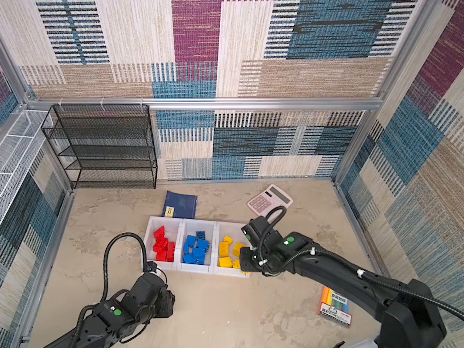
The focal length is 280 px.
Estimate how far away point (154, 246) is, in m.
0.947
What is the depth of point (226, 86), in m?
0.938
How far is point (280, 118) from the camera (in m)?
1.040
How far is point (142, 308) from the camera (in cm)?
62.7
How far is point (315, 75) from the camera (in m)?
0.912
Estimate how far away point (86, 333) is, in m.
0.531
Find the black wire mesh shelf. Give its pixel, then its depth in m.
(97, 146), 1.118 m
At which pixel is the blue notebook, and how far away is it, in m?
(176, 205), 1.137 m
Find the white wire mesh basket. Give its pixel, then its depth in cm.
(18, 149), 85.2 cm
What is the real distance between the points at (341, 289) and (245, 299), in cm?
41.7
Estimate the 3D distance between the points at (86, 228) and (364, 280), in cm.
93.1
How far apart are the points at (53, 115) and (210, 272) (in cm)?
73.9
